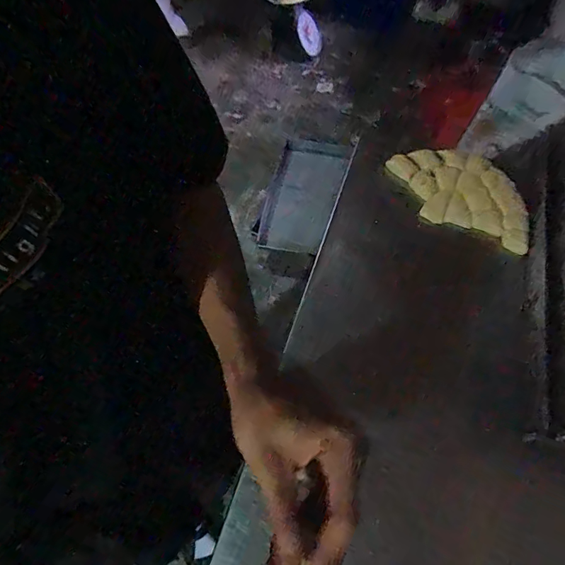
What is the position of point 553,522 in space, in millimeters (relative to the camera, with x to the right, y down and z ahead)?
(305, 270, 481)

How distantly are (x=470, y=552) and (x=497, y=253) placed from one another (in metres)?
0.38

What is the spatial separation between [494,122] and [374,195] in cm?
71.8

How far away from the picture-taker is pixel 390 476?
21.65 inches

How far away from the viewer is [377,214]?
0.66 metres

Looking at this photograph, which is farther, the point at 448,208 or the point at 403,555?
the point at 448,208

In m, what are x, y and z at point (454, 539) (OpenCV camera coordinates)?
(0.206, 0.307, 0.510)

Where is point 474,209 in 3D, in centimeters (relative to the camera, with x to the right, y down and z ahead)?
(27.1, -10.3, 60.3)

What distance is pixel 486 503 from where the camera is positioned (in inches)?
20.02

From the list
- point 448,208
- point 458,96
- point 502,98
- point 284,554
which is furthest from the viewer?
point 458,96

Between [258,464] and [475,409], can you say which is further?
[475,409]

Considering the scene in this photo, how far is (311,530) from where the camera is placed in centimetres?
26.1

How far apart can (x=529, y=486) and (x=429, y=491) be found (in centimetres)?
11.2

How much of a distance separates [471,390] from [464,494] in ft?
0.41

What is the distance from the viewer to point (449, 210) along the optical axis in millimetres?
612

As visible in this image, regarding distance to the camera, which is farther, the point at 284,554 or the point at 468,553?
the point at 468,553

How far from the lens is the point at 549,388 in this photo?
1.562 ft

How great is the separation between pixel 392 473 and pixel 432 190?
0.39m

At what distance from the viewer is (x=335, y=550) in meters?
0.26

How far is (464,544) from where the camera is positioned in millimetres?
507

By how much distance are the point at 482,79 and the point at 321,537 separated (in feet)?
4.01

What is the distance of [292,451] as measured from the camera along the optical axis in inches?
10.81

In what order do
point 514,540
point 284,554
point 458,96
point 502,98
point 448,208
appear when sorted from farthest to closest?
point 458,96, point 502,98, point 448,208, point 514,540, point 284,554
